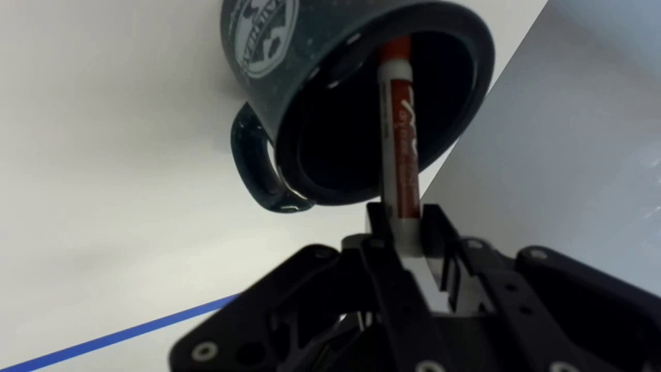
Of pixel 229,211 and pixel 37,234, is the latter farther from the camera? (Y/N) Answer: N
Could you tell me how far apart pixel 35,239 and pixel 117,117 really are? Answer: 10.5 cm
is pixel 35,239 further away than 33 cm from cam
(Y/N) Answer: N
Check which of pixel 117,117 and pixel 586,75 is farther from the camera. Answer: pixel 586,75
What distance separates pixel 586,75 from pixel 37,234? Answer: 106.4 cm
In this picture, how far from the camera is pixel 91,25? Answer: 16.4 cm
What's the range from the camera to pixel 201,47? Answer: 19.3 cm
